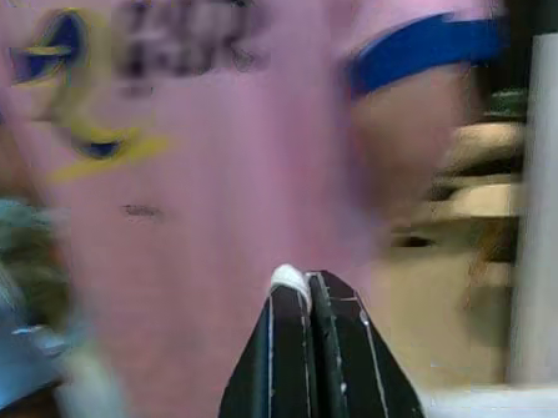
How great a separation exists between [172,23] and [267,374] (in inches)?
12.33

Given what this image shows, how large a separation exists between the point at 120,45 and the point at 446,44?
21.4 centimetres

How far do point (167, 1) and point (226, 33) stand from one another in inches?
1.68

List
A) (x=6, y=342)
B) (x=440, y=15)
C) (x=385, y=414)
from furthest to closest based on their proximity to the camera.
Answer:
(x=6, y=342) > (x=440, y=15) > (x=385, y=414)

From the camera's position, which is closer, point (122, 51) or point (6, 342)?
point (122, 51)

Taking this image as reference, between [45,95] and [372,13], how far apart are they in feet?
0.794

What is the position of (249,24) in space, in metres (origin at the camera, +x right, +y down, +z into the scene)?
(-0.019, -0.120, 0.333)

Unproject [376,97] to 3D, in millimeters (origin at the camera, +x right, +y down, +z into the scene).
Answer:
(63, -72, 330)

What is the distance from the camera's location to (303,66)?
344 millimetres

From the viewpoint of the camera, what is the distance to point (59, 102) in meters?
0.378

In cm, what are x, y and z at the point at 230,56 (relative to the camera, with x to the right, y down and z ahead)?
(-3.2, -10.2, 34.3)

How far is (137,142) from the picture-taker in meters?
0.383

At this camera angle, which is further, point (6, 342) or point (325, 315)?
point (6, 342)

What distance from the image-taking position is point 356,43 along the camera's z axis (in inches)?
12.83

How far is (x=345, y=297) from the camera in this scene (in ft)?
0.297

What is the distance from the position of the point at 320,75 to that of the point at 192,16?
92mm

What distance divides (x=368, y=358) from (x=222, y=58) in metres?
0.300

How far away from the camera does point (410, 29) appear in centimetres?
30.7

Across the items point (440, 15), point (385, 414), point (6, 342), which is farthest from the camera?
point (6, 342)

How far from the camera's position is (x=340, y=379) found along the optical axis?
7.1cm

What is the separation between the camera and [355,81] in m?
0.337

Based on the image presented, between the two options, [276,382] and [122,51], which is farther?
[122,51]

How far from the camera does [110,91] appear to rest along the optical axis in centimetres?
36.8
